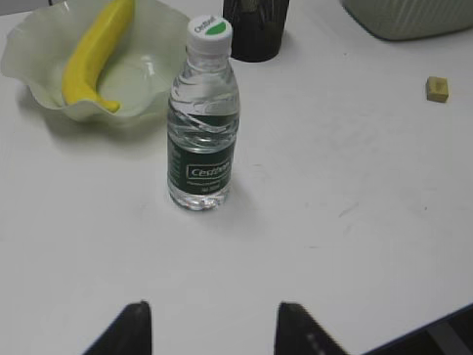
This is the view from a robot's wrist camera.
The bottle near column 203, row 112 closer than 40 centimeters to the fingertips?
yes

